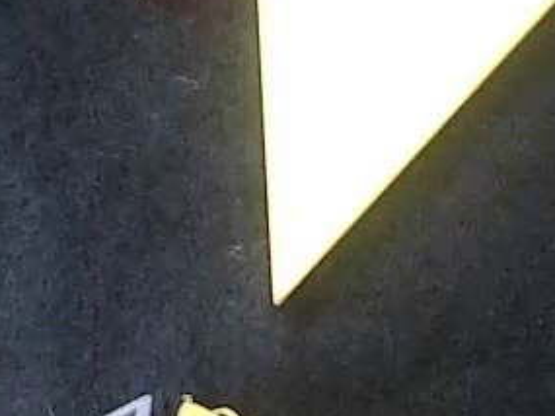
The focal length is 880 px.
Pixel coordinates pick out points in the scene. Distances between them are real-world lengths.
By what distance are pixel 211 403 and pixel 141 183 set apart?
0.037 m

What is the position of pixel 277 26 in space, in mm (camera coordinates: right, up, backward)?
(0, 29, -145)

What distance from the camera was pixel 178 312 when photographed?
13.8 centimetres

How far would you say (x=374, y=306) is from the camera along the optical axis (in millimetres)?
139

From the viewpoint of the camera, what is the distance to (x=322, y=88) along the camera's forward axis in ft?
0.468

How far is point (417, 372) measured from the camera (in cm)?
13.8

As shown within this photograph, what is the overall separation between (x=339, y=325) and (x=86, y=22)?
0.064 meters

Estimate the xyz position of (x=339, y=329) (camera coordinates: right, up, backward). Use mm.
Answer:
(10, -19, -138)

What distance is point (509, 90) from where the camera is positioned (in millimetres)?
147

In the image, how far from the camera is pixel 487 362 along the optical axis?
13.9 cm

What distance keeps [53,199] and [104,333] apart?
0.076 feet

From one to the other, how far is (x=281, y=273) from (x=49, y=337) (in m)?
0.038

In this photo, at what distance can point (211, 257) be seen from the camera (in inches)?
5.49

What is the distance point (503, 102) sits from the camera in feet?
0.480

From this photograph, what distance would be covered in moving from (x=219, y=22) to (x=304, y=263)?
1.66 inches

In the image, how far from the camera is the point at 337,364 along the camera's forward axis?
13.8 cm

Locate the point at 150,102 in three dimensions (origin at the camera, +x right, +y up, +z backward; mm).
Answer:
(-20, 17, -144)

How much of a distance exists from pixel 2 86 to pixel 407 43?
65mm
